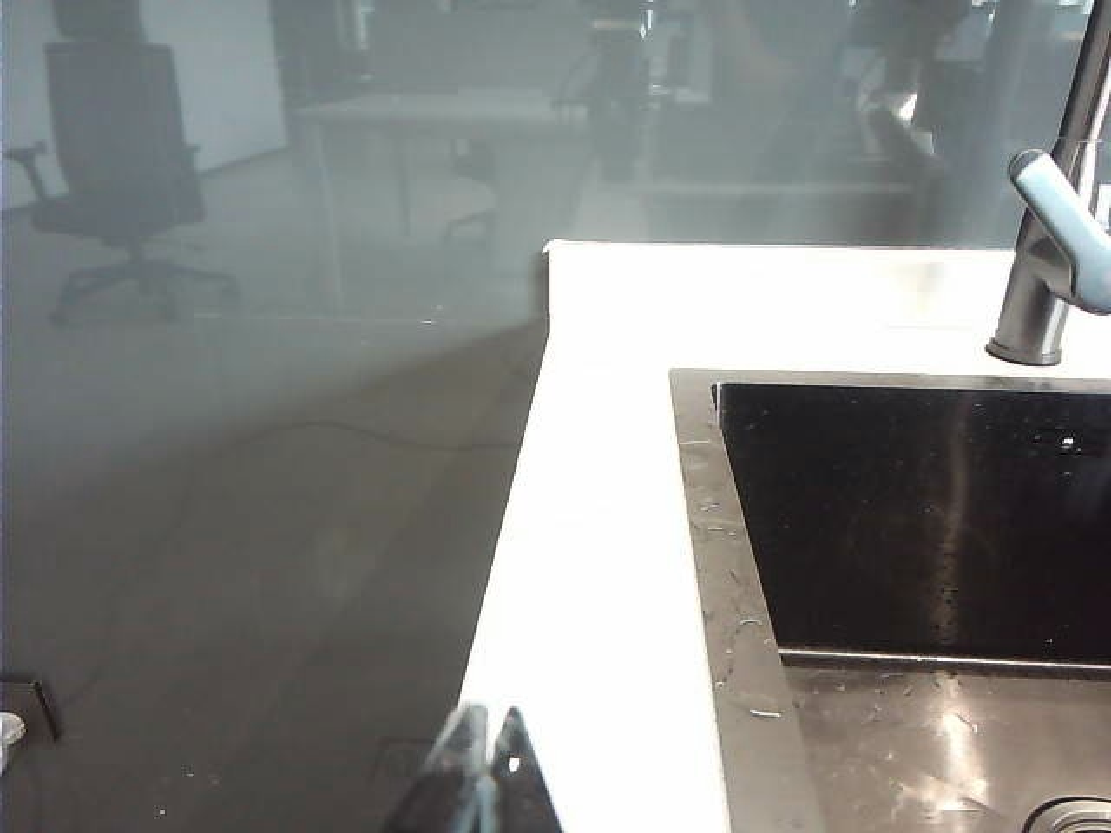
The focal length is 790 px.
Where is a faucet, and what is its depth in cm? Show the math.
Location: (1063, 250)
Endpoints: (1044, 364), (1085, 34)
Span in the image = √((1085 - 1044)² + (364 - 34)²) = 333 px
True span ≈ 20.6 cm
Depth = focal length · true span / span in the image = 790 · 20.6 / 333 = 48.9 cm
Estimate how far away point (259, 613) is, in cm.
75.9
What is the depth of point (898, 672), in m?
0.553
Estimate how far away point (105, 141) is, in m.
0.588
